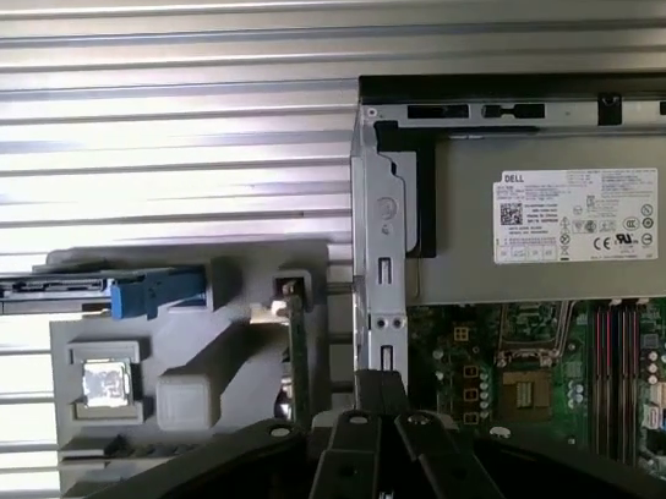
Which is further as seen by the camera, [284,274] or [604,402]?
[604,402]

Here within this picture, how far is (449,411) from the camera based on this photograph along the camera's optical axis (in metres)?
0.366

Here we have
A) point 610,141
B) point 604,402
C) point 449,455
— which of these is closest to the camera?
point 449,455

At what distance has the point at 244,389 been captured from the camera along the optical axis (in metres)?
0.374

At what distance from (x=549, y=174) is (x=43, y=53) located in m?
0.376

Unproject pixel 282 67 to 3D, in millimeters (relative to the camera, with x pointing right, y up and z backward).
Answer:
(-39, 139, -372)

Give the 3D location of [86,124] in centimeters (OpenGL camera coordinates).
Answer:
(-19.1, 9.7, -37.7)

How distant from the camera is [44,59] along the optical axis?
0.375 metres

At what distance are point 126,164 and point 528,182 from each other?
0.297 m

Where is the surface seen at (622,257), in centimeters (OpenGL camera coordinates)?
(13.5, -0.4, -22.1)

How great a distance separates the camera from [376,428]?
0.366ft

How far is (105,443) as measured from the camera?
0.366 metres

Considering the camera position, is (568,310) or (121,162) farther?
(121,162)

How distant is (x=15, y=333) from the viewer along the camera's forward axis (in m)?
0.384

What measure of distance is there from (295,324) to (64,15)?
11.77 inches

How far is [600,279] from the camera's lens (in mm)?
222

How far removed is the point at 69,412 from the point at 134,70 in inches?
10.56

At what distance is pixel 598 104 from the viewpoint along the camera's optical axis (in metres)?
0.209

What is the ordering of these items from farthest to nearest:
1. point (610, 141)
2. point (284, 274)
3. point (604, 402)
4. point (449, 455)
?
point (604, 402), point (284, 274), point (610, 141), point (449, 455)

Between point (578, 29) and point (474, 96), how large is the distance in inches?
8.96

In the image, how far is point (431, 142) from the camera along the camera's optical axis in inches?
8.21

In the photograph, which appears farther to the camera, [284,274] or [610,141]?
[284,274]

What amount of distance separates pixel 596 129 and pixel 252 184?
24.3 centimetres
